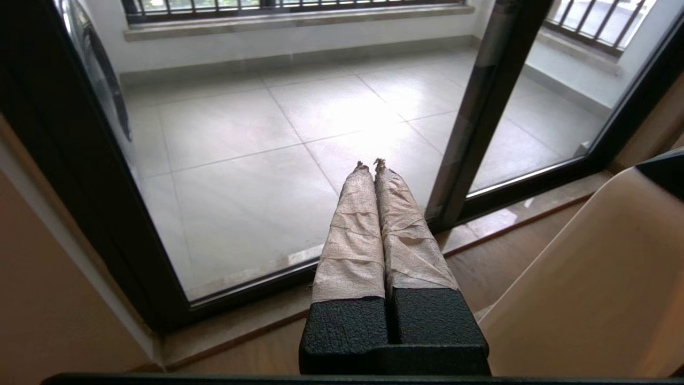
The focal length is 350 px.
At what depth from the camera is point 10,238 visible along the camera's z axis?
573 mm

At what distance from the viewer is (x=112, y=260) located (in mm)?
828

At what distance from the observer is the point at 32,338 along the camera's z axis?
0.778 metres

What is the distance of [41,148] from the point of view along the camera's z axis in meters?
0.579

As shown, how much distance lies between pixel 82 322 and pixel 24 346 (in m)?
0.138

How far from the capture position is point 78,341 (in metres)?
0.848

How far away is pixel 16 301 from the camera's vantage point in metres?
0.682

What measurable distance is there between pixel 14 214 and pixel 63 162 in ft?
0.373

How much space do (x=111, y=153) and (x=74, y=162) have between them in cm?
6.3

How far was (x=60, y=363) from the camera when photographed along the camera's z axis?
0.885 meters

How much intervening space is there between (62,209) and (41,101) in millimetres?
227

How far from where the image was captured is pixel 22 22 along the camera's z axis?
0.462 metres

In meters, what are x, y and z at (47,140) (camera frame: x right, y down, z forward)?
(-0.495, -0.095, 0.573)

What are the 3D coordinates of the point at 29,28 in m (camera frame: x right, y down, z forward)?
(-0.428, -0.231, 0.469)

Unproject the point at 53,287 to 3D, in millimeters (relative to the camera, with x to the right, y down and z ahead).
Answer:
(-584, 182, 689)

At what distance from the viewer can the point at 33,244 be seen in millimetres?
597

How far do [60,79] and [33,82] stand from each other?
0.110 feet

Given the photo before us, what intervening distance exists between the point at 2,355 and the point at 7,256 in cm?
37.7
